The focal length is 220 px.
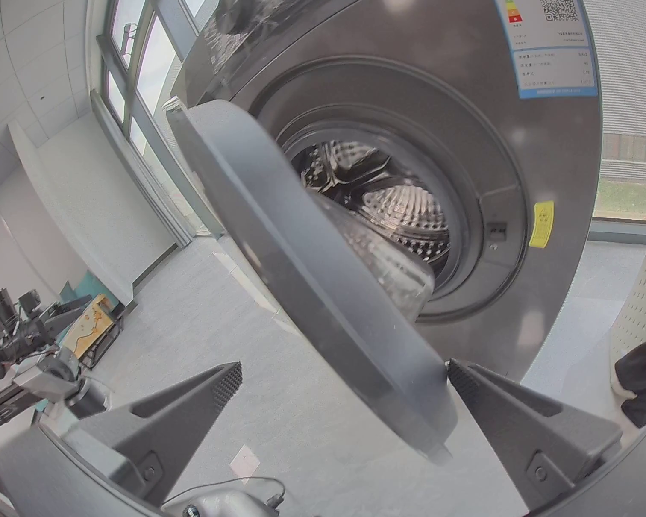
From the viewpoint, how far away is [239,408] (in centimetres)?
69.5

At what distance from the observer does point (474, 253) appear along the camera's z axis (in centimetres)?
23.2

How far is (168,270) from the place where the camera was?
2.620 meters

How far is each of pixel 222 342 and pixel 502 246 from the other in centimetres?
117.8

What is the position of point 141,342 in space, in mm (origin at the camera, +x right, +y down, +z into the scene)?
(-1499, 687, 1481)

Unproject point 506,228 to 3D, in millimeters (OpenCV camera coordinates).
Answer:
(190, -30, 186)

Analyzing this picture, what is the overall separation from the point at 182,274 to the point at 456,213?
261.1cm

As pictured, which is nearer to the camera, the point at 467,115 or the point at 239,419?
the point at 467,115

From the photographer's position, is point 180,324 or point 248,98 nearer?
point 248,98

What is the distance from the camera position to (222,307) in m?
1.295

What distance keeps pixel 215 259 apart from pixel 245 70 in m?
2.030

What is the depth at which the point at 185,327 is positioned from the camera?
132.2 cm

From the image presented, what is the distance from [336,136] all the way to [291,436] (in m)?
0.744

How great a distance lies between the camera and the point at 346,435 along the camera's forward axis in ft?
1.623

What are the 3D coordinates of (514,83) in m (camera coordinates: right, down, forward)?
(0.137, -0.128, 0.098)

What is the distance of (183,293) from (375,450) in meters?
1.901

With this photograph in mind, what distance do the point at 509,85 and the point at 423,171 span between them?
113 millimetres

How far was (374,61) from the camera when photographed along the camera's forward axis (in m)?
0.145

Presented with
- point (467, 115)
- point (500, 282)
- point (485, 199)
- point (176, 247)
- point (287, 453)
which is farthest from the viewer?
point (176, 247)

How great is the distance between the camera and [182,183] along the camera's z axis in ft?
7.004

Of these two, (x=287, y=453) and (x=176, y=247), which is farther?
(x=176, y=247)

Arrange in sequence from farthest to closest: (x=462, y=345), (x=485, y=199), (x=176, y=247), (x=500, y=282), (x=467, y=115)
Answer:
(x=176, y=247) → (x=462, y=345) → (x=500, y=282) → (x=485, y=199) → (x=467, y=115)

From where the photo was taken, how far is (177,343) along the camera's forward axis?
121.6 centimetres
